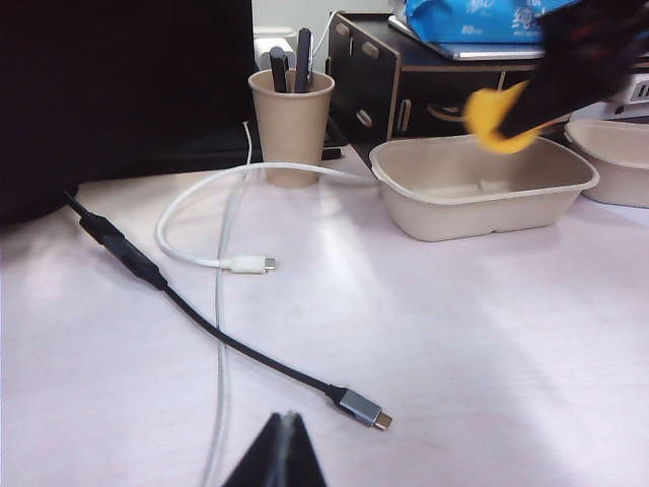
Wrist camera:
Prompt: How far forward along the approach axis does the box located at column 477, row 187 sit relative to the gripper's fingertips? In centimetres, please.
Response: 35.9 cm

Prompt: Distance of the duck from the lens? In centimetres, please.
Response: 31.9 cm

Prompt: What left-right and up-down translation of the end effector aligns it with the duck, leaving depth alone? In centimetres, please.
Response: Right by 11.6 cm, up by 0.4 cm

